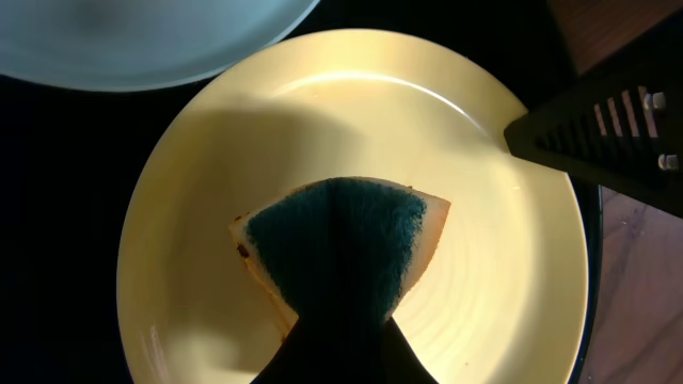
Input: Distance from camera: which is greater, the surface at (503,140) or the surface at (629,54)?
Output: the surface at (503,140)
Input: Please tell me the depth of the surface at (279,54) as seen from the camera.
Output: 0.133 m
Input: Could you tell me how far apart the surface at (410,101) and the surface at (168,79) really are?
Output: 0.099 m
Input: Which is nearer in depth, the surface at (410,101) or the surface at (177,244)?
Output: the surface at (177,244)
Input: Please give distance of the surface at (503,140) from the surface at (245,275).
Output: 0.130 m
